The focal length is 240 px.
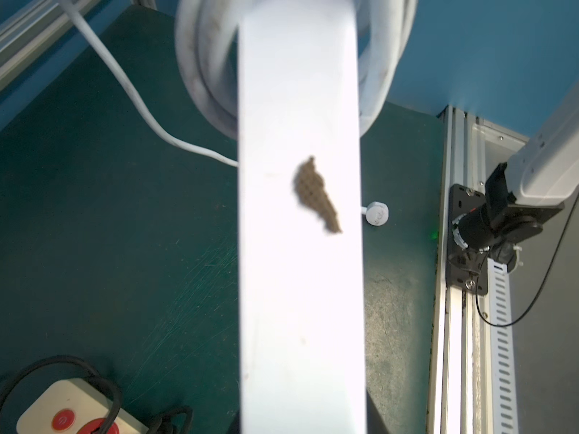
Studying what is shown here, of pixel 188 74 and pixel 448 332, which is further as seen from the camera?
pixel 448 332

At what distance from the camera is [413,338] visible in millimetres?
340

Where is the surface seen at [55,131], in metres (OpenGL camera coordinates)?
(-0.346, 0.118, -0.395)

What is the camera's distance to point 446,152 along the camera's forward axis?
48.9 cm

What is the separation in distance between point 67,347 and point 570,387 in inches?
28.02

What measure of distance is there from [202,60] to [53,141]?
0.45 metres

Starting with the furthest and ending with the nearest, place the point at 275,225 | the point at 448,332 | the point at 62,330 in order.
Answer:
the point at 448,332 → the point at 62,330 → the point at 275,225

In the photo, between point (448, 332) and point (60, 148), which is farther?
point (60, 148)

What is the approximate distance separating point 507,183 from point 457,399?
0.934 ft

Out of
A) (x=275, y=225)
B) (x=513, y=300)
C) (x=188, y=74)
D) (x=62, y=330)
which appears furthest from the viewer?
(x=513, y=300)

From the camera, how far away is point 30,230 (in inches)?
13.19

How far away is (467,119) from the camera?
1.761ft

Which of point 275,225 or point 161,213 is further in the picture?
point 161,213

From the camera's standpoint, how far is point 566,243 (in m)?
0.45

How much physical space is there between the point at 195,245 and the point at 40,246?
0.605 feet

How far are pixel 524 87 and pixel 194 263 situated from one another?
695 mm

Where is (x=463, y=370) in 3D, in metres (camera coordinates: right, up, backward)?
(0.258, -0.213, -0.330)

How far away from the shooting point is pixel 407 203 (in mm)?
432

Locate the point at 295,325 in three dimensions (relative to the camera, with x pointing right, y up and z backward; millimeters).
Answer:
(1, -24, -55)

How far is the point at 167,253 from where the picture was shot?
0.34 meters

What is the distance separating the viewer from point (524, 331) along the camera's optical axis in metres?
0.36

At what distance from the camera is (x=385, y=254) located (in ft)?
1.27

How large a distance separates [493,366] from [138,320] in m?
0.51
